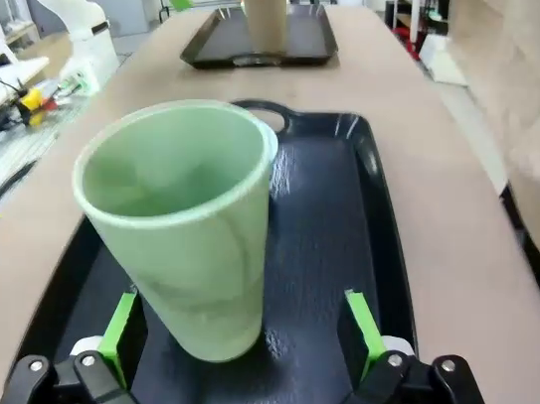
If the robot grabbed at the view's centre and missed the sage green cup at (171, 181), which way should the next attempt move, left or right?
Answer:
left
If you had to point to where the sage green cup is, would you point left or right of centre?
Answer:
left
